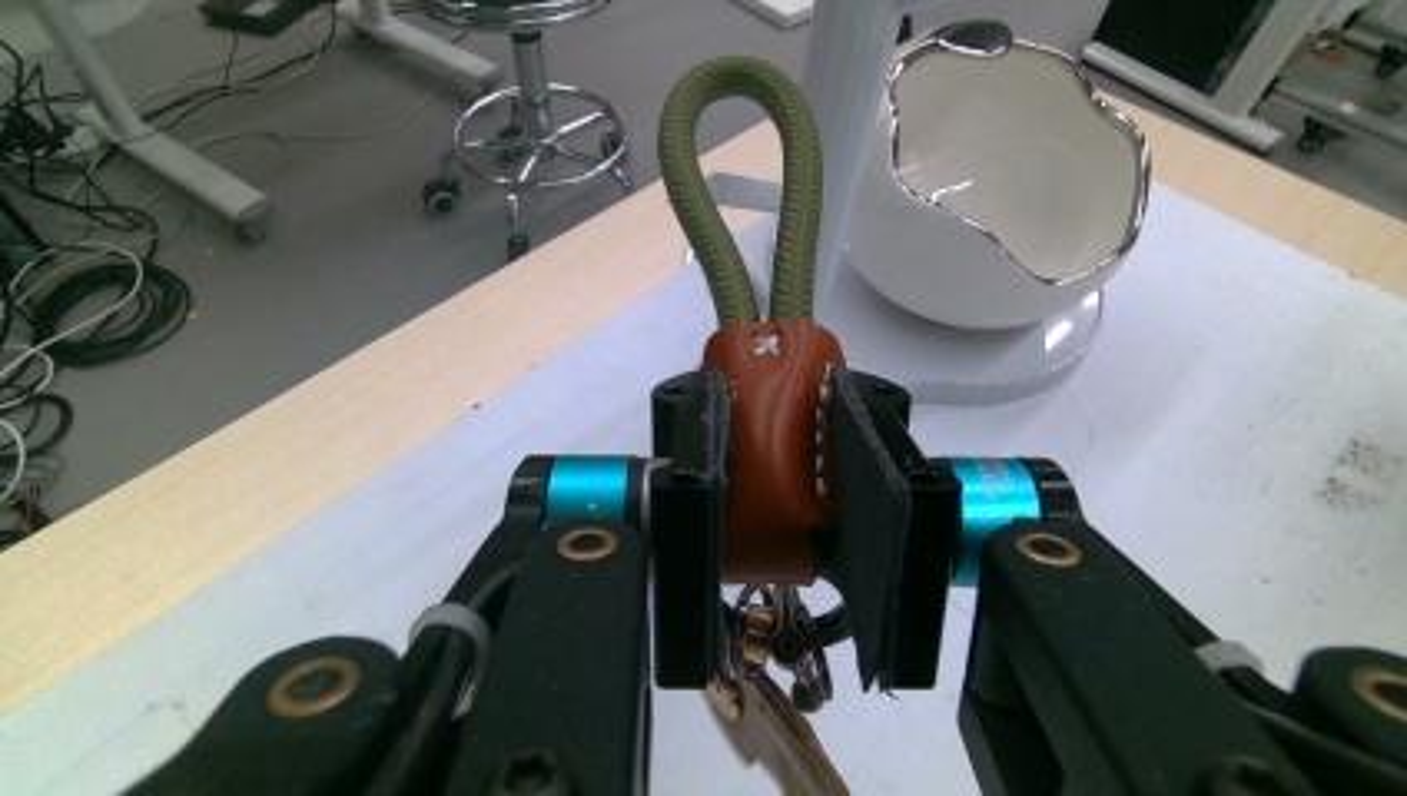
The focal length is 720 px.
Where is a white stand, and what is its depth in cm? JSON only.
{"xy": [111, 117], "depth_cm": 133.8}
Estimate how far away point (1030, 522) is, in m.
0.07
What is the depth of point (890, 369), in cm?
31.9
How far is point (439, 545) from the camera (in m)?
0.27
